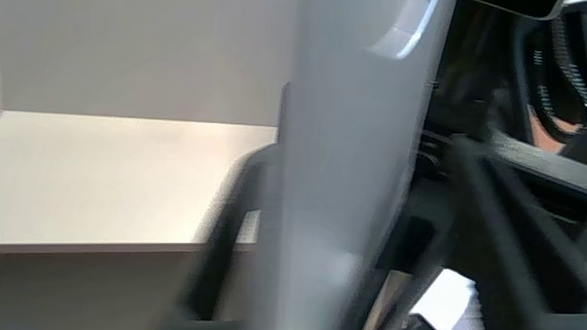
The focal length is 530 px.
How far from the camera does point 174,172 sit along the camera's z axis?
1.045 m

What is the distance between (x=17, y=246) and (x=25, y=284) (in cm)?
39.8

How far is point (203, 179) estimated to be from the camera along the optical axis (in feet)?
3.409

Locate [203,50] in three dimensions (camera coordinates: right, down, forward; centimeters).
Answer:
(-19.3, -24.9, 117.1)

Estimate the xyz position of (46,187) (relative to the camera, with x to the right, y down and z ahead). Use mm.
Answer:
(-424, 40, 931)

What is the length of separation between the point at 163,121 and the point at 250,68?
230mm

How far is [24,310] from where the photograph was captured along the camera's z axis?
1087 mm

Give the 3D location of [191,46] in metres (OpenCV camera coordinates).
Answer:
(-0.218, -0.254, 1.162)

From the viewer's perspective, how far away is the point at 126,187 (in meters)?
0.974

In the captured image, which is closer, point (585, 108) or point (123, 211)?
point (585, 108)

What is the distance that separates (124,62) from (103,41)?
0.057m

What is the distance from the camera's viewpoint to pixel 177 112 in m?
1.224

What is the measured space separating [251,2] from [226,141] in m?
0.304

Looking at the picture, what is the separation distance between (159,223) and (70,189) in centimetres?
17.5

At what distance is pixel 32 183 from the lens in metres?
0.931

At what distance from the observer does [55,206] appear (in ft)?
2.925

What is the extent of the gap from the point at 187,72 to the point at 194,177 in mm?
275

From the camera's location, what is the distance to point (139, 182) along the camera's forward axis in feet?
3.271

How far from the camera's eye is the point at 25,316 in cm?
107.7
